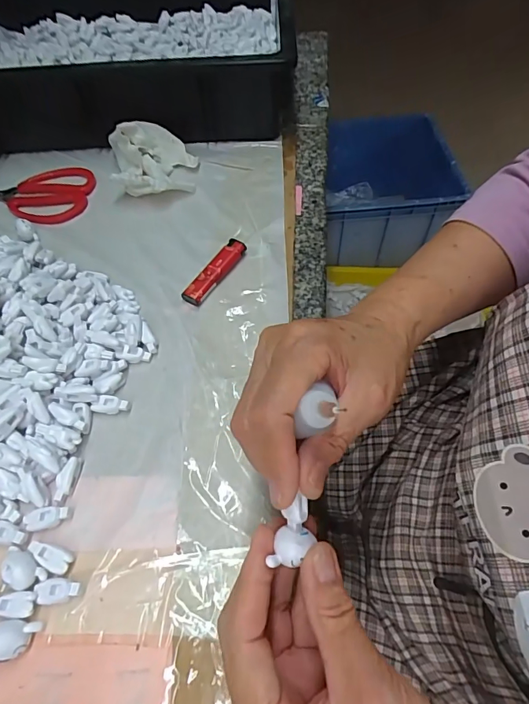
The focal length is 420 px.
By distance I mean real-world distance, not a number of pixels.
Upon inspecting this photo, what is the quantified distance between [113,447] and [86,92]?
39.4 cm

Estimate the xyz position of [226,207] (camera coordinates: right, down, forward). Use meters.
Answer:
(-0.040, -0.152, 0.438)

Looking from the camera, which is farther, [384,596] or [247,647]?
[384,596]

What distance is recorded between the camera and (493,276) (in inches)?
11.19

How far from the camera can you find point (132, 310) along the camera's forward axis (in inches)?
13.98

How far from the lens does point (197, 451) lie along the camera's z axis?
0.29m

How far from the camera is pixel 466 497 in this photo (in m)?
0.22

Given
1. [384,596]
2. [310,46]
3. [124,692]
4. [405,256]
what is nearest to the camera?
[124,692]

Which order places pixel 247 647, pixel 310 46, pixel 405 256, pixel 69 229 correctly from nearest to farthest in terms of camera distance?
1. pixel 247 647
2. pixel 69 229
3. pixel 310 46
4. pixel 405 256

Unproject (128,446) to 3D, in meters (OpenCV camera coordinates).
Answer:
(-0.096, 0.067, 0.295)

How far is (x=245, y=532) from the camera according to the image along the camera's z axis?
0.847 ft

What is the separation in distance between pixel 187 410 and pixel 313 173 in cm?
31.6

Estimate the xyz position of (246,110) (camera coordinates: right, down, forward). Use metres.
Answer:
(-0.021, -0.275, 0.476)

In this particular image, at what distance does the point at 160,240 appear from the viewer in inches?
16.15

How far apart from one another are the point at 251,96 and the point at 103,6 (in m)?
0.40

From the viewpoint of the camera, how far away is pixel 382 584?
31.8cm

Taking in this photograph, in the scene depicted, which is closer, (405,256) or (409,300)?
(409,300)

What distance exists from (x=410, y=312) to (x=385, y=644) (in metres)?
0.24

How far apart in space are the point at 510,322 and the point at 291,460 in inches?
5.58

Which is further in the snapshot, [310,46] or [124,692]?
[310,46]

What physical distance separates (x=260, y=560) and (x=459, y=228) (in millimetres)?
253

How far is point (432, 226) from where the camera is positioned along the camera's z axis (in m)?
1.20

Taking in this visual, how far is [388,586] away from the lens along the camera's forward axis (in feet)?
1.02
